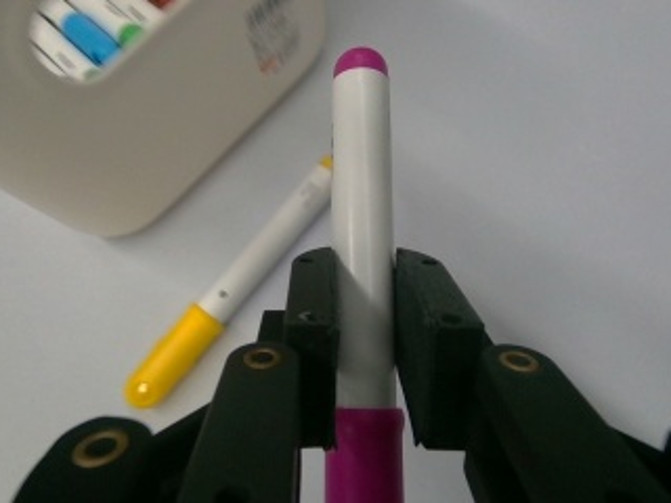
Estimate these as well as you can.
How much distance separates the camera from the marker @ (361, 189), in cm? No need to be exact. Seen from the camera, the marker @ (361, 189) lies at a depth of 10 centimeters.
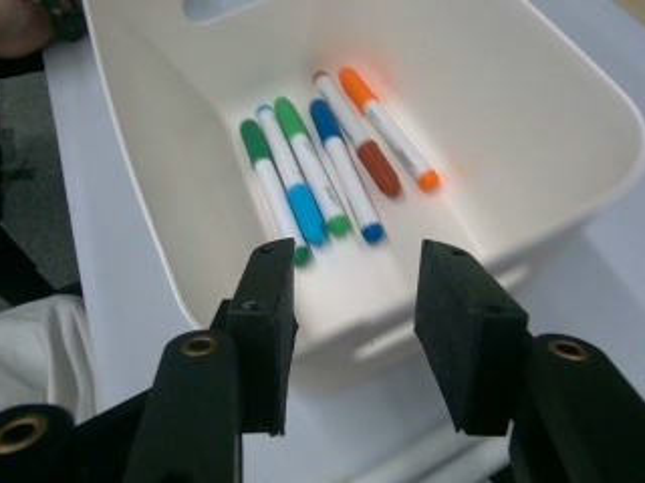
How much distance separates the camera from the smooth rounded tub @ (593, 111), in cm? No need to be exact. Seen from the camera, the smooth rounded tub @ (593, 111) lies at a depth of 18 centimeters.
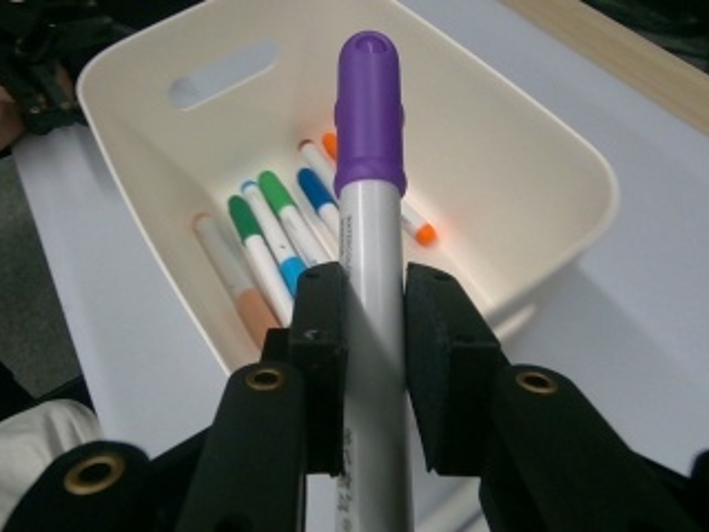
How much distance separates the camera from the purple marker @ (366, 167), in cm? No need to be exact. Seen from the camera, the purple marker @ (366, 167) lies at a depth of 11 centimeters.
